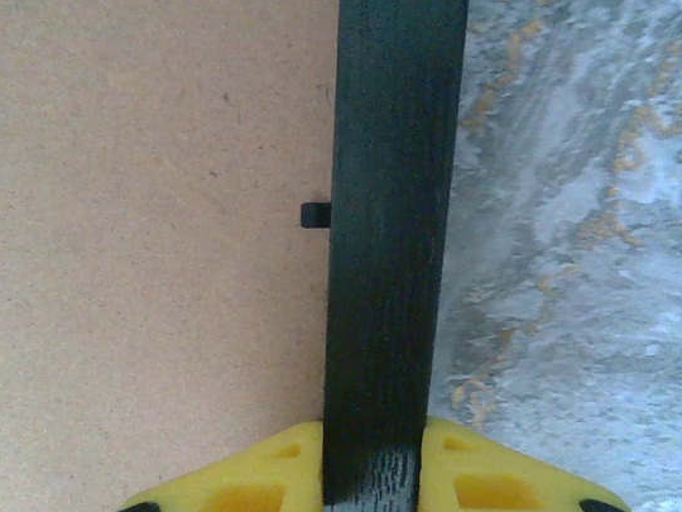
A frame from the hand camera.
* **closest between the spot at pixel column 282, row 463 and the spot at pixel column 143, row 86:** spot at pixel column 282, row 463
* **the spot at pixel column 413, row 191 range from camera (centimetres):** 7.7
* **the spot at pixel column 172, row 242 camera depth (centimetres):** 11.2
